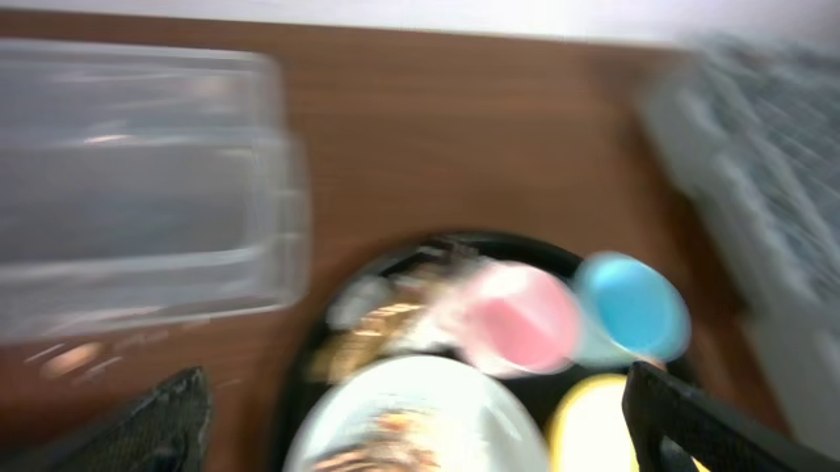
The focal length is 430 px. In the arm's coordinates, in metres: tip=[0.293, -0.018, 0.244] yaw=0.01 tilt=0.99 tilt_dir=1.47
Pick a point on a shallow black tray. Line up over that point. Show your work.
Shallow black tray: pixel (541, 391)
Spot straight below the gripper: (361, 452)
Error right in the picture ≈ 0.146 m
Error up in the picture ≈ 0.049 m
Picture right, in the arm's axes = (cos(yaw), sin(yaw)) = (cos(0.01), sin(0.01)) = (1.000, 0.010)
Picture up, in the arm's axes = (-sin(yaw), cos(yaw)) = (-0.010, 1.000)
Move = error right · picture right + error up · picture up = 0.146 · (1.000, 0.010) + 0.049 · (-0.010, 1.000) = (0.146, 0.050) m
Goal = tip + move = (0.293, -0.018) + (0.146, 0.050) = (0.439, 0.032) m
Length of the move = √(0.146² + 0.050²) = 0.154 m
Lined up already (within 0.02 m)? 0.154 ≥ 0.02, so no
